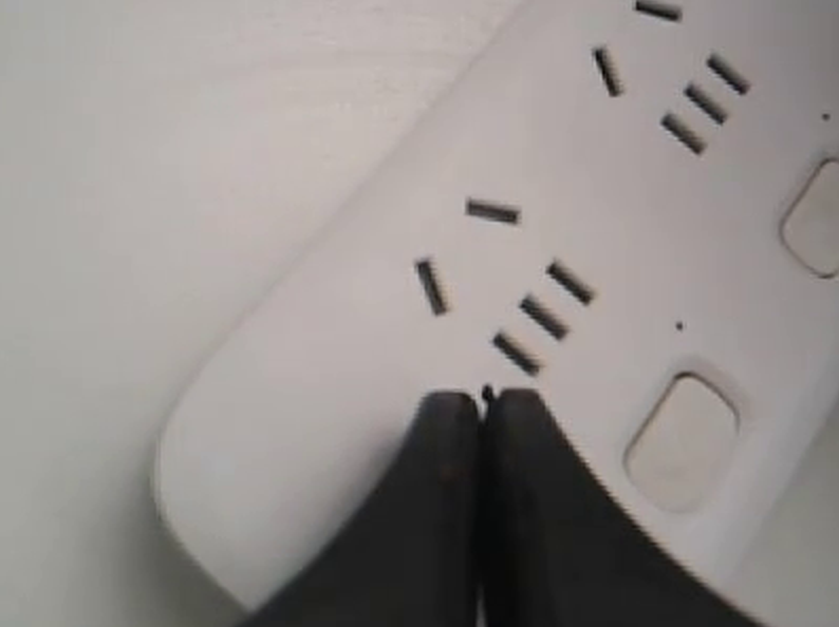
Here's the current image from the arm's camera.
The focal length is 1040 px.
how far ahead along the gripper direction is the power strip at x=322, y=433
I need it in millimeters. 12 mm.
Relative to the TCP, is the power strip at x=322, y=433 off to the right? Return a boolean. False
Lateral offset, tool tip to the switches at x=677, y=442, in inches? 1.1 in right.
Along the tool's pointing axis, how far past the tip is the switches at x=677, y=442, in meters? 0.024 m.
